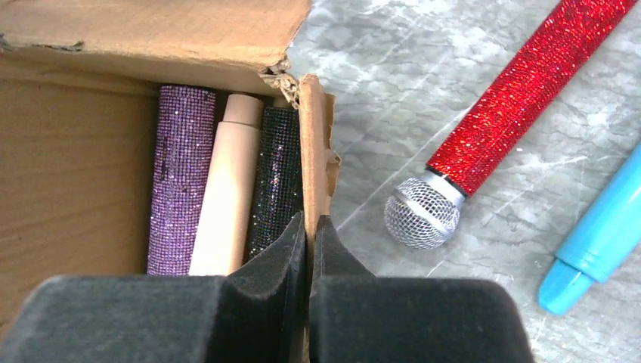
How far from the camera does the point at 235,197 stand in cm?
21.5

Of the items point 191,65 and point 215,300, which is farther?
point 191,65

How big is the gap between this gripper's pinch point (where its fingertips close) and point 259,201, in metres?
0.079

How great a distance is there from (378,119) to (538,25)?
13.8cm

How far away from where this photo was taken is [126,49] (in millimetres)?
121

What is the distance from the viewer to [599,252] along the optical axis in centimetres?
21.4

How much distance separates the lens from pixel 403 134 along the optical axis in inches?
10.28

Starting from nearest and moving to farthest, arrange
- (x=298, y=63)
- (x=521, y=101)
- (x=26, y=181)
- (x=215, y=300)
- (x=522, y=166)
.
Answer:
(x=215, y=300), (x=26, y=181), (x=521, y=101), (x=522, y=166), (x=298, y=63)

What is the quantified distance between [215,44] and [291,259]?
0.081 meters

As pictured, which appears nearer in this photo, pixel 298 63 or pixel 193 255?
pixel 193 255

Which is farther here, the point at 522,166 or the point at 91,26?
the point at 522,166

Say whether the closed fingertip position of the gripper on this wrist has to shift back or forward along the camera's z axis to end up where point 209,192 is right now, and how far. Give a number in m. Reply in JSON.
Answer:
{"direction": "forward", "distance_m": 0.067}

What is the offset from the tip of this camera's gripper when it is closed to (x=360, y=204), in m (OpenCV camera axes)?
(0.034, 0.001, 0.118)

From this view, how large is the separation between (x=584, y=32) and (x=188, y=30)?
0.778 feet

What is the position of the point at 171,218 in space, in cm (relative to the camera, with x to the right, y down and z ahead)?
(-10.7, 2.7, 22.6)

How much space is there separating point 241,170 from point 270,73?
10.8cm

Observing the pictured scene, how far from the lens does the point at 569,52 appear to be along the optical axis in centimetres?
20.9

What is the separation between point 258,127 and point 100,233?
12.0 cm

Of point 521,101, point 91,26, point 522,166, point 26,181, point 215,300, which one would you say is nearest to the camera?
point 215,300

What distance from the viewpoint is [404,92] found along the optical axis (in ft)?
0.854

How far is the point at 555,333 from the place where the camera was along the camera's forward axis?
0.809 feet

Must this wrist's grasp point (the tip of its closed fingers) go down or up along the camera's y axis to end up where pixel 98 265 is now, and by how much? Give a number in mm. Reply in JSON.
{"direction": "down", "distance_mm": 35}

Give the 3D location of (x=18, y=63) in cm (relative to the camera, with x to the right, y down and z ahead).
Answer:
(-13.8, -5.2, 14.5)

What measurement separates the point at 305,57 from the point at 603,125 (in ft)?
0.763

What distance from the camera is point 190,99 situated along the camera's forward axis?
0.217m

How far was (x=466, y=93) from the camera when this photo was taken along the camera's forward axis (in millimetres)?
253

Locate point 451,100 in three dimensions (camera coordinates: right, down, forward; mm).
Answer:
(98, -62, 255)
